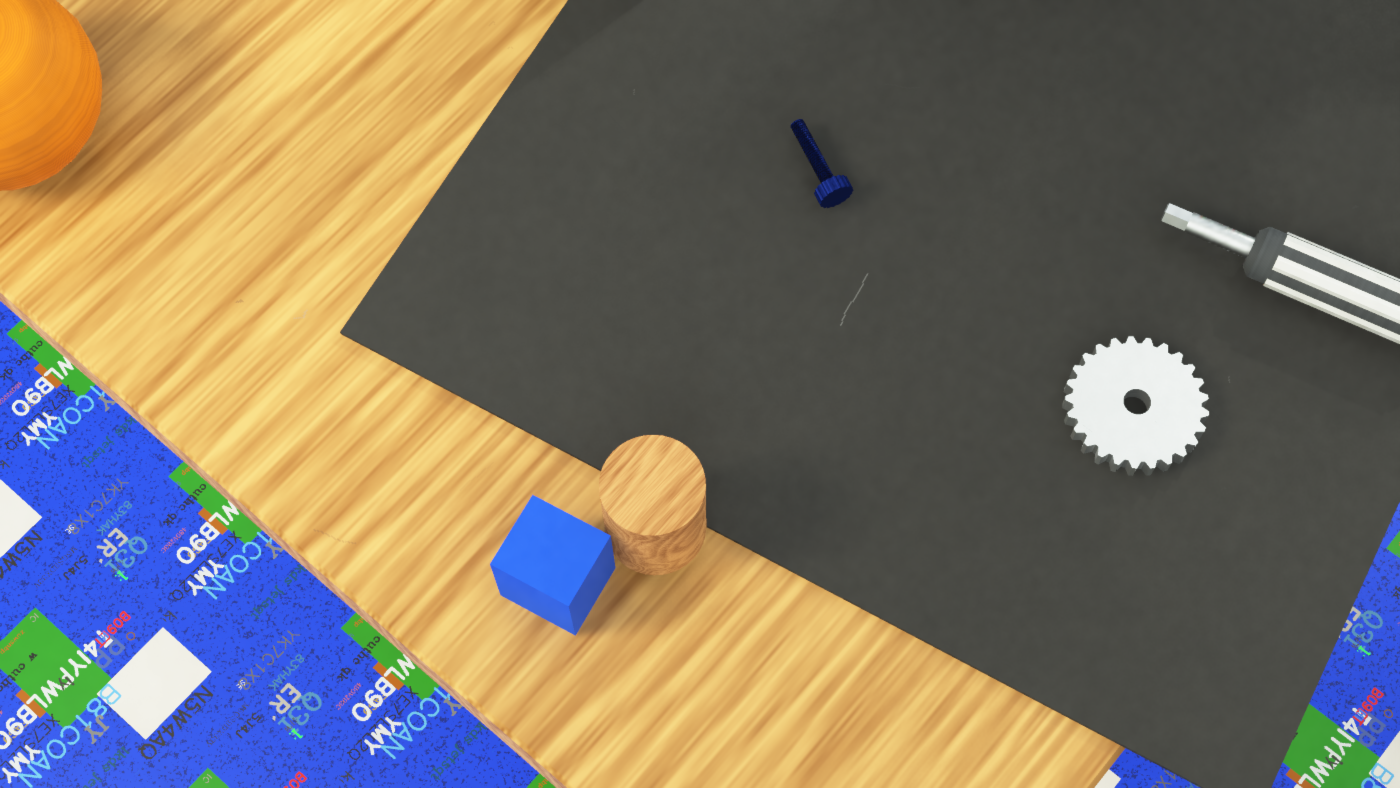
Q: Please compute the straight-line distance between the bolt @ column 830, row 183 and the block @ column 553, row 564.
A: roughly 19.1 cm
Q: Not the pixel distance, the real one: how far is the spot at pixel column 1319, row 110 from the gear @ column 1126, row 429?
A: roughly 16.7 cm
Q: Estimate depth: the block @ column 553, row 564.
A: roughly 69.0 cm
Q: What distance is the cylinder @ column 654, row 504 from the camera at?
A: roughly 68.7 cm
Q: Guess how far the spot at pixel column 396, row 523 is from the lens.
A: roughly 73.6 cm
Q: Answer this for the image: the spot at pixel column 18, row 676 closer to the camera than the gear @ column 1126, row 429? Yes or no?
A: no
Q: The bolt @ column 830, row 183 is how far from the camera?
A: roughly 77.0 cm
